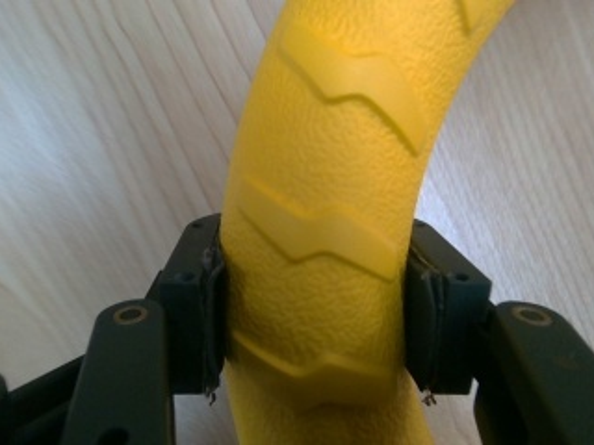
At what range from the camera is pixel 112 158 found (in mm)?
114

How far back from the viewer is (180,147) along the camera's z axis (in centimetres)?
11.3

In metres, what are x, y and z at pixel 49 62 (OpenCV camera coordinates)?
(-0.072, -0.047, 0.111)

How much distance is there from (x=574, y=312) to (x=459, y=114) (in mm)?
64

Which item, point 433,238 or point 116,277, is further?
point 116,277

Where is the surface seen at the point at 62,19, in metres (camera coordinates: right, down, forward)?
(-0.067, -0.058, 0.111)

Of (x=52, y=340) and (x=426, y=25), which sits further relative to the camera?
(x=52, y=340)

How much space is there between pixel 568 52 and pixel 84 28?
133mm

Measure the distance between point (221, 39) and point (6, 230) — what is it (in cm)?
8.5

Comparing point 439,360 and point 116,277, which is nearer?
point 439,360

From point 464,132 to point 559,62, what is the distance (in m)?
0.03

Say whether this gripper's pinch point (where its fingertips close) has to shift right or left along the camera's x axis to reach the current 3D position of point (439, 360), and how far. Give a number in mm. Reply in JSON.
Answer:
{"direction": "right", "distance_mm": 25}

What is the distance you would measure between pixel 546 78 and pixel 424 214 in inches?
1.90

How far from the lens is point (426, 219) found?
0.12m

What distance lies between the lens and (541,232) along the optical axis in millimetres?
116

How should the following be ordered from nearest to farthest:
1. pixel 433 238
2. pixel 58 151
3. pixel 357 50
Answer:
pixel 357 50, pixel 433 238, pixel 58 151

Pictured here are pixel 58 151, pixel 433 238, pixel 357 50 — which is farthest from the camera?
pixel 58 151

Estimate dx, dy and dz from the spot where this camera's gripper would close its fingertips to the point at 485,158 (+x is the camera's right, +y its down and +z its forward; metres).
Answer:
(0.050, -0.024, 0.001)

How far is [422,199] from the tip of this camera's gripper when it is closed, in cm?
3.6

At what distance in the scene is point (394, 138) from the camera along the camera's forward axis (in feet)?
0.22

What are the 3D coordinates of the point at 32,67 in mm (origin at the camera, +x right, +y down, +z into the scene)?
(-77, -45, 112)

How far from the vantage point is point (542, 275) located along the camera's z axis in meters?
0.12

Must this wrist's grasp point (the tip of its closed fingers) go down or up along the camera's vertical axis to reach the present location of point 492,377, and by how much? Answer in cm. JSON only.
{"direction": "down", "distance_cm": 2.0}

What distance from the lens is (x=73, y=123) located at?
11.3 cm

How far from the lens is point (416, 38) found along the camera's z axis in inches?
2.55

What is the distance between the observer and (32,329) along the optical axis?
0.12 m

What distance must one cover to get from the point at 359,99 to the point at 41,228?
102 millimetres
